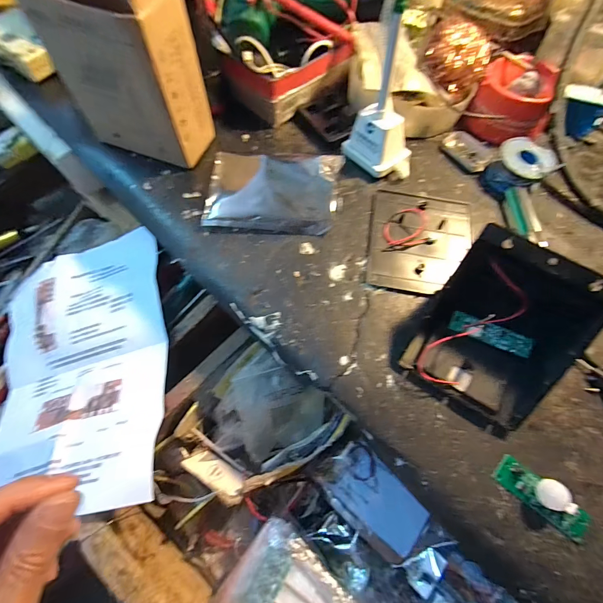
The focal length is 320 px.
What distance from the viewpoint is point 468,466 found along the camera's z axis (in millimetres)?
232

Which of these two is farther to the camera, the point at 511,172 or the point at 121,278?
the point at 121,278

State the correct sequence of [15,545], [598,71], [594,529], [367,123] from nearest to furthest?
[15,545] < [594,529] < [367,123] < [598,71]

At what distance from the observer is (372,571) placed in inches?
11.77

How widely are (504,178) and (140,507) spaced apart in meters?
0.506

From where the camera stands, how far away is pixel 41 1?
0.231 metres

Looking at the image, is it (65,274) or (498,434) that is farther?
(65,274)

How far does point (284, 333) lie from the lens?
0.270 meters

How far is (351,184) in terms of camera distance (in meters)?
0.330

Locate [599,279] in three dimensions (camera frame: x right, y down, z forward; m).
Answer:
(0.191, -0.014, 0.205)

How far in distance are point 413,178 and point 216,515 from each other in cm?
42.1

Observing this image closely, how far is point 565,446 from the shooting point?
239 mm

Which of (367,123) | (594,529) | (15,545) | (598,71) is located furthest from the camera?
(598,71)

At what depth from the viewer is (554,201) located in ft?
1.077

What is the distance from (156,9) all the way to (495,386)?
375 millimetres

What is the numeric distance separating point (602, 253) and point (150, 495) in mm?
459

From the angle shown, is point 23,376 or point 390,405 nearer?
point 390,405

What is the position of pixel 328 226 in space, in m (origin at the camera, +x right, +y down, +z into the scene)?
(0.026, -0.071, 0.303)

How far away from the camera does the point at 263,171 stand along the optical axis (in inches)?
12.33

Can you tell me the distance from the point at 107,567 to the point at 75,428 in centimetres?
12.3

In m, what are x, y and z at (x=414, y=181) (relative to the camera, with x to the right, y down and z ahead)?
(0.119, -0.126, 0.336)

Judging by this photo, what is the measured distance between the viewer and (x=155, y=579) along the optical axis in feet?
0.871

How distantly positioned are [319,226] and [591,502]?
0.957 feet
